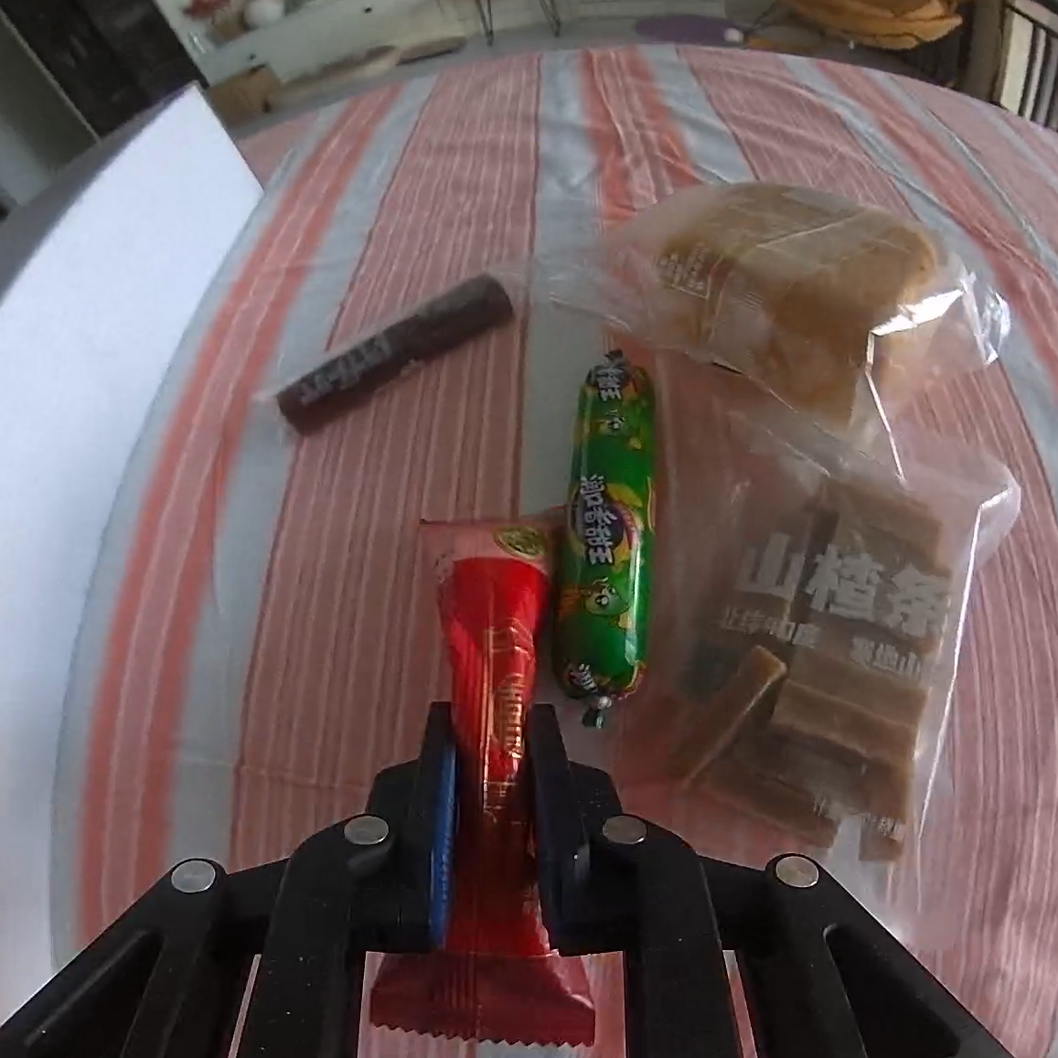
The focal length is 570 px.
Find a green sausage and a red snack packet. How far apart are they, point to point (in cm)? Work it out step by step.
Green sausage: pixel (604, 538), depth ≈ 12.5 cm
Red snack packet: pixel (496, 610), depth ≈ 11.3 cm
Difference across the image ≈ 2.9 cm
Depth difference = 12.5 - 11.3 = 1.2 cm
Straight-line distance = sqrt(difference across the image^2 + depth difference^2) = sqrt(2.9^2 + 1.2^2) = 3.1 cm
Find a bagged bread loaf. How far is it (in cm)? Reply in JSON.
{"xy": [783, 272], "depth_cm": 10.2}
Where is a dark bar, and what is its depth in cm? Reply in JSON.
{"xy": [391, 355], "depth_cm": 17.7}
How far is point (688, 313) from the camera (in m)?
0.128
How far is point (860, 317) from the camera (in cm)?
9.5
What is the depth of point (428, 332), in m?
0.182
